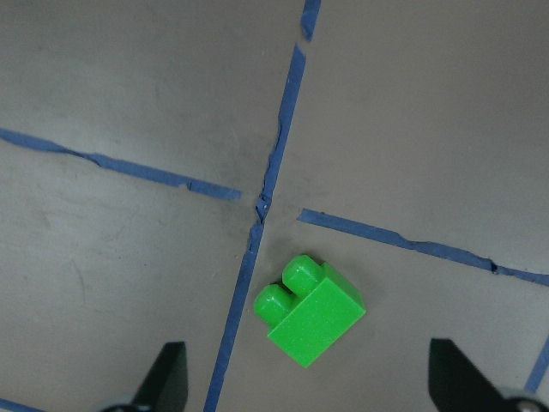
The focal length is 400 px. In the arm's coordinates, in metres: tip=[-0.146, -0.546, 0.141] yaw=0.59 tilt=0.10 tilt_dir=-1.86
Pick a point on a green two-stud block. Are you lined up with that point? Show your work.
Green two-stud block: pixel (307, 317)
Where the gripper would land: (307, 262)
Error right in the image ≈ 0.000 m
Error up in the image ≈ -0.036 m
Image right, in the arm's axes = (cos(yaw), sin(yaw)) = (cos(0.59), sin(0.59)) = (0.831, 0.556)
Image up, in the arm's axes = (-sin(yaw), cos(yaw)) = (-0.556, 0.831)
Move = error right × image right + error up × image up = 0.000 × (0.831, 0.556) + (-0.036) × (-0.556, 0.831) = (0.020, -0.030) m
Goal = tip + move = (-0.146, -0.546) + (0.020, -0.030) = (-0.126, -0.576) m
Length of the move = √(0.020² + (-0.030)²) = 0.036 m
Lined up (within 0.02 m)? 0.036 ≥ 0.02, so no
